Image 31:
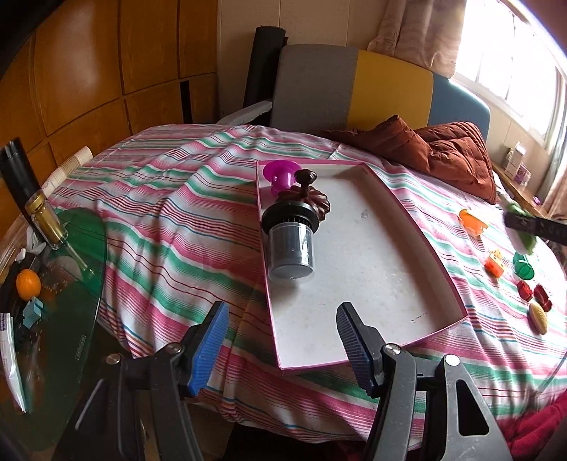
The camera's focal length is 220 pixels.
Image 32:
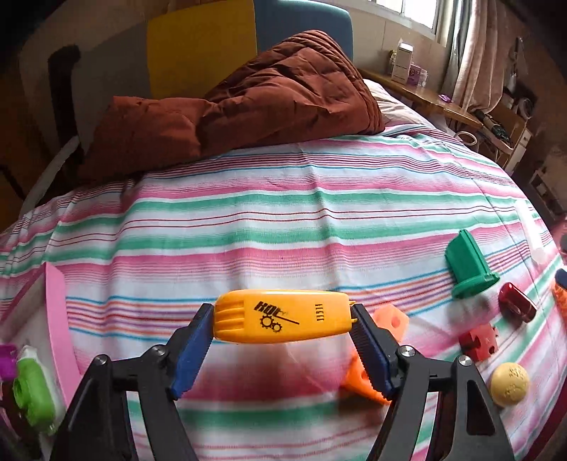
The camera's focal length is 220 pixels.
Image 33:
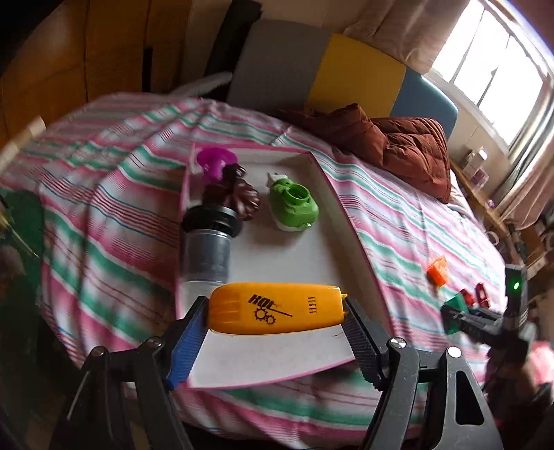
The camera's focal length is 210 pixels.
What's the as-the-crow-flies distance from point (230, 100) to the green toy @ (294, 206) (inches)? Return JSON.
{"value_in": 37.3}

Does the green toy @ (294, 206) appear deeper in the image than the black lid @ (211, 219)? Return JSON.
{"value": true}

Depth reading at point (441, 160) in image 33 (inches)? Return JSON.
{"value_in": 18.7}

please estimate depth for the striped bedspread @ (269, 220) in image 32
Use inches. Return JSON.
{"value_in": 7.5}

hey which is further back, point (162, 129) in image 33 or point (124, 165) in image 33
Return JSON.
{"value": "point (162, 129) in image 33"}

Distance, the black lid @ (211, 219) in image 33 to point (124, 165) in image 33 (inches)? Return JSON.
{"value_in": 8.0}

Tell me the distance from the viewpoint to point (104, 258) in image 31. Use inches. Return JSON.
{"value_in": 8.5}

